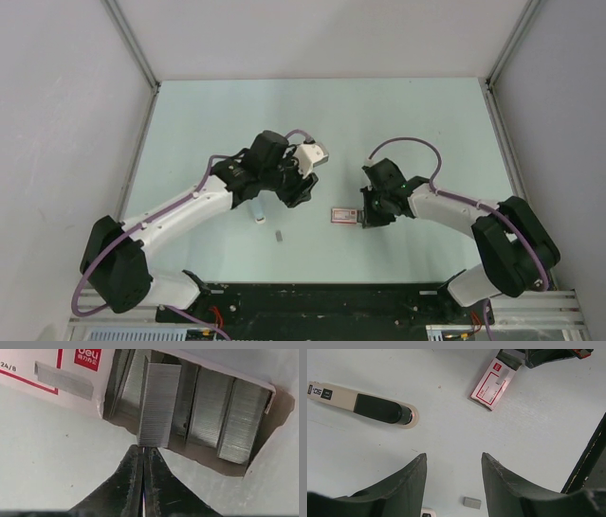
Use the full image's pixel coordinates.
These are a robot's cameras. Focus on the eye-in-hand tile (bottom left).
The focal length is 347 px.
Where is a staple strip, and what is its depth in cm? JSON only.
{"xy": [160, 402], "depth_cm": 12.5}
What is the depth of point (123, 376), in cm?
12.7
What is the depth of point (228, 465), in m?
0.134
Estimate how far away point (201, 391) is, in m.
0.125
